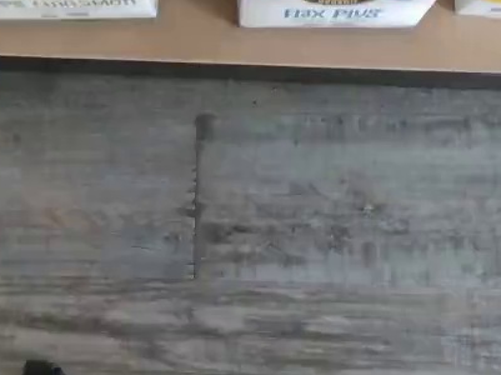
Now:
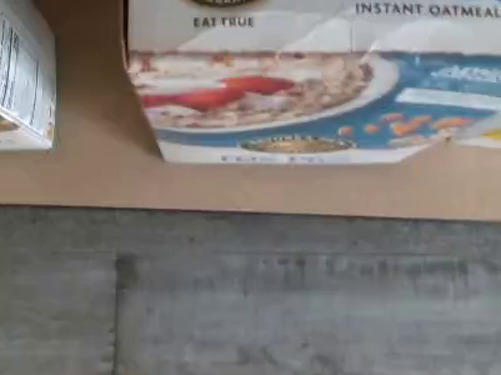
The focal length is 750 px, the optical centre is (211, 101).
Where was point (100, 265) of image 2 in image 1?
[184, 123]
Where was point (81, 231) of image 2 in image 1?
[169, 97]
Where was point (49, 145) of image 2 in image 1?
[154, 14]
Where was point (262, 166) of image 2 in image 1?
[312, 31]
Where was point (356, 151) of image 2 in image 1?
[383, 4]
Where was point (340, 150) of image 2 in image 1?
[371, 0]
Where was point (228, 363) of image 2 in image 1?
[282, 195]
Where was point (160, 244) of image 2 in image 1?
[230, 106]
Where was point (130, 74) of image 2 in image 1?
out of view
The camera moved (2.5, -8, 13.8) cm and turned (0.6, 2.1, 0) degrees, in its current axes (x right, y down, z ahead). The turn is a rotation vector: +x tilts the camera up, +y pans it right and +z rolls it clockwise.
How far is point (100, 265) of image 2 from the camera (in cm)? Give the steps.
In image 1: (184, 123)
Lens distortion: small
Without the rotation = (184, 123) rotated by (-0.6, -2.1, 0) degrees = (156, 131)
Disparity in y = 131 - 265 = -134 px
Pixels from centre = 131 - 101 = 30 px
Depth = (focal length * move down - pixels from centre * move ahead) / disparity = (750 * (-8) - 30 * 13.8) / (-134) = (-6000 - 414) / (-134) = -6414 / (-134) = 47.9 cm
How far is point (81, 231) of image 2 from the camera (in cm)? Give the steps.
In image 1: (169, 97)
Lens distortion: small
Without the rotation = (169, 97) rotated by (-0.6, -2.1, 0) degrees = (141, 105)
Disparity in y = 105 - 231 = -126 px
Pixels from centre = 105 - 101 = 4 px
Depth = (focal length * move down - pixels from centre * move ahead) / disparity = (750 * (-8) - 4 * 13.8) / (-126) = (-6000 - 55.2) / (-126) = -6055.2 / (-126) = 48.1 cm
